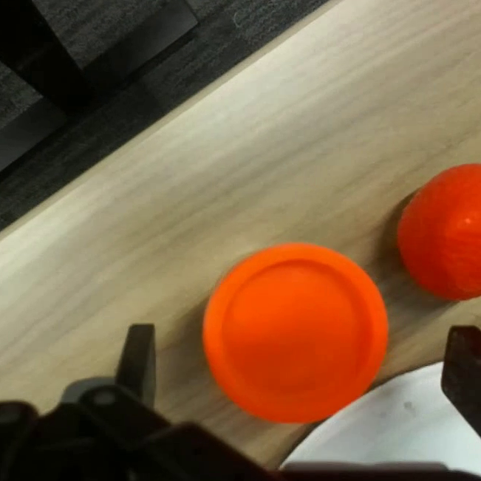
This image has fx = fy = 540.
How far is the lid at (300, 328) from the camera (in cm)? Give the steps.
True size ≈ 5.1 cm
Edges: (219, 383), (372, 281)
Size in the image = √((372 − 219)² + (383 − 281)²) = 184 px
Distance from the camera = focal length × true size / size in the image = 540 × 5.1 / 184 = 15.0 cm
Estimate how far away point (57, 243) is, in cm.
19.7
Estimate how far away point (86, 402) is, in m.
0.11
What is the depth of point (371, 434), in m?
0.19
